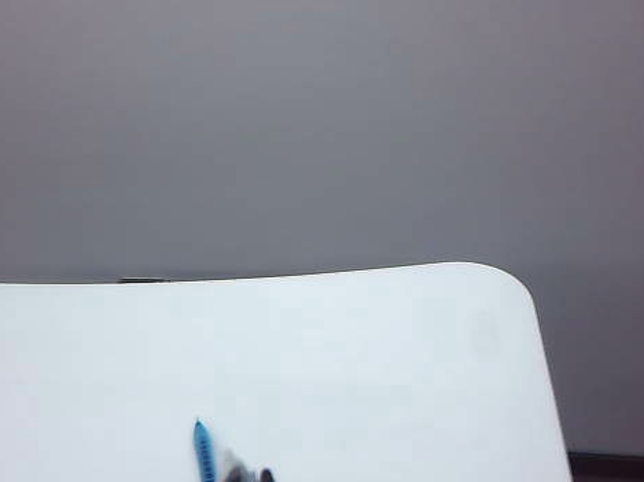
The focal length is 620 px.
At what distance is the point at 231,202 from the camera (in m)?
0.84

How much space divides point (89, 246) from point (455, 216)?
53.9cm

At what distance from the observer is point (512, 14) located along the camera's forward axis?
2.119 feet

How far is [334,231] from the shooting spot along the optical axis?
84.4cm

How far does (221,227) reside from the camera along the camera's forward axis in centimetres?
87.1

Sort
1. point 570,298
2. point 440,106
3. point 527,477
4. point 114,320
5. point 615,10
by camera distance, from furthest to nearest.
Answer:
point 570,298 > point 440,106 > point 615,10 > point 114,320 > point 527,477

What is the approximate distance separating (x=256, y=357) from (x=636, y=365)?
2.401 feet

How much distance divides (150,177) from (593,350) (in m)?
0.68

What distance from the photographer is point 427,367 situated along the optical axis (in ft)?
1.33

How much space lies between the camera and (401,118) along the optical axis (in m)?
0.73

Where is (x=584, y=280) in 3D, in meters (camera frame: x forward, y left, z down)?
(0.842, -0.349, 0.053)

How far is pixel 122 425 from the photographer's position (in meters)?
0.39

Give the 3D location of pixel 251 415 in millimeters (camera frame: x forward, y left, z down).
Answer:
(386, 43, 108)

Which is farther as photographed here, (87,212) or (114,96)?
(87,212)

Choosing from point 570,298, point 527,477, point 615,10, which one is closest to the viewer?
point 527,477

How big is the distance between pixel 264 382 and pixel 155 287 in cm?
14.7

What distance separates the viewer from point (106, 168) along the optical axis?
2.759ft

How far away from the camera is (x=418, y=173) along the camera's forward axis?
77.1 cm

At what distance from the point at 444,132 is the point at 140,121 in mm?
376

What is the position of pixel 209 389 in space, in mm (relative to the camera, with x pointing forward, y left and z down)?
(407, 74, 97)

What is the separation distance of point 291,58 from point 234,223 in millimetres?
256

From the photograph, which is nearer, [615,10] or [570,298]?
[615,10]

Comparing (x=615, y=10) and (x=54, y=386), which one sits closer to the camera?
(x=54, y=386)
